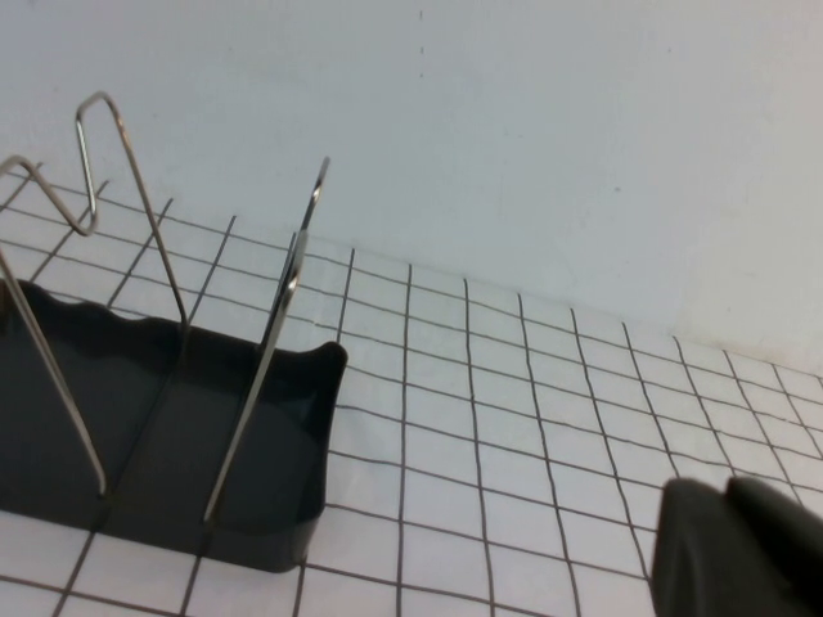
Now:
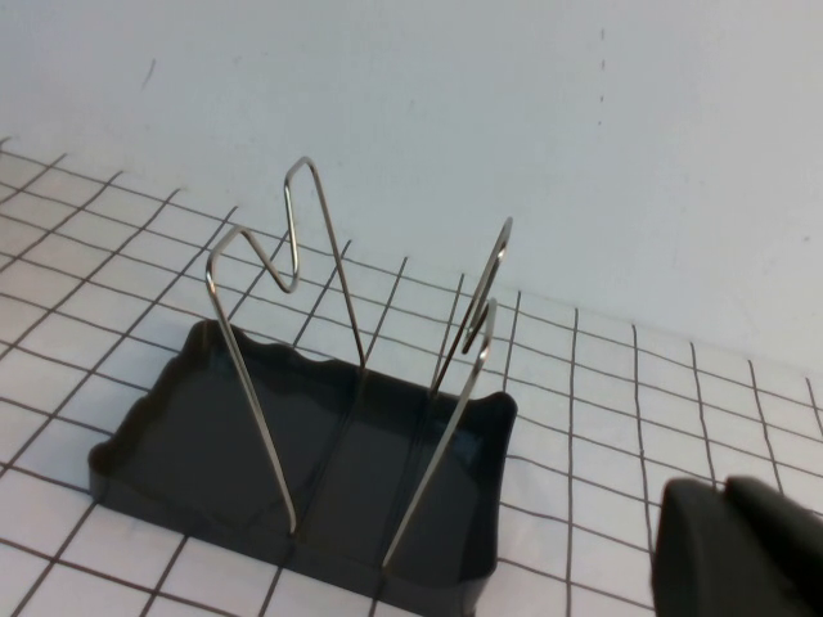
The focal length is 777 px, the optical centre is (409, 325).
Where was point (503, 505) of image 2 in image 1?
[333, 453]
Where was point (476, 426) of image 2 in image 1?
[309, 379]
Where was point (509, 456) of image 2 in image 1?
[341, 406]
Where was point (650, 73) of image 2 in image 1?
[466, 24]
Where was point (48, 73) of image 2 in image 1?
out of view
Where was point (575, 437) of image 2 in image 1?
[409, 386]
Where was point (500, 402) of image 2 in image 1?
[331, 352]
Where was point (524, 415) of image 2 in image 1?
[358, 367]
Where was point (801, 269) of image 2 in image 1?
[614, 218]
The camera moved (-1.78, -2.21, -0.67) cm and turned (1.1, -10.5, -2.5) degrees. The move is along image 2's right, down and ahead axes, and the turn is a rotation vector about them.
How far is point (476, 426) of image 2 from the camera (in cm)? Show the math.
In image 1: (309, 379)
Lens distortion: small
Corrected for the turn = (309, 379) rotated by (-1.1, 10.5, 2.5) degrees = (449, 392)
Parallax in y = 392 − 426 = -34 px
Pixels from centre = 392 − 325 = 67 px
Depth = (focal length × move down − pixels from centre × move ahead) / parallax = (777 × (-2.21) − 67 × (-0.67)) / (-34) = (-1717.17 − (-44.89)) / (-34) = -1672.28 / (-34) = 49.2 cm
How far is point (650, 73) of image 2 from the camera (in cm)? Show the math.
In image 1: (466, 24)
Lens distortion: small
Corrected for the turn = (466, 24) rotated by (-1.1, 10.5, 2.5) degrees = (625, 38)
Parallax in y = 38 − 73 = -35 px
Pixels from centre = 38 − 325 = -287 px
Depth = (focal length × move down − pixels from centre × move ahead) / parallax = (777 × (-2.21) − (-287) × (-0.67)) / (-35) = (-1717.17 − 192.29) / (-35) = -1909.46 / (-35) = 54.6 cm
